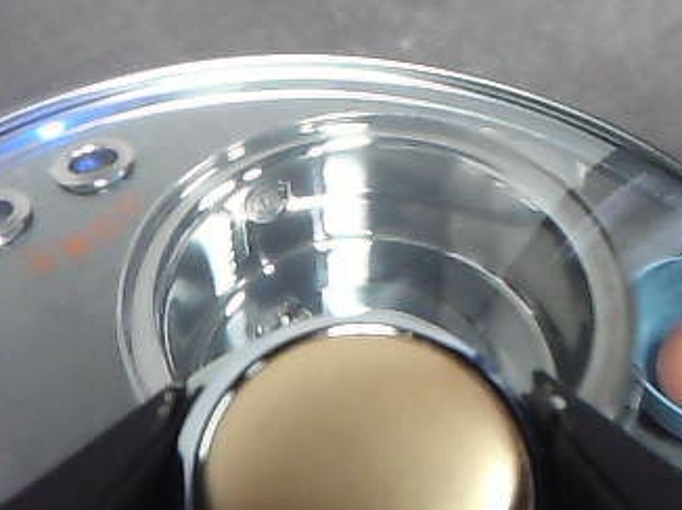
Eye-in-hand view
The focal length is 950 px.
**Question:** Is it the case that the spot at x=120, y=427 lies farther from the camera than the spot at x=593, y=61?
**Answer:** No

**Question:** The spot at x=461, y=302 or the spot at x=674, y=143, farther from camera?
**Answer:** The spot at x=674, y=143

**Question:** how far away is the spot at x=603, y=103 from the camera in this shot
**Answer:** About 71 centimetres

**Question:** What's the spatial distance between the spot at x=674, y=143 and the spot at x=164, y=153?
**Answer:** About 55 centimetres

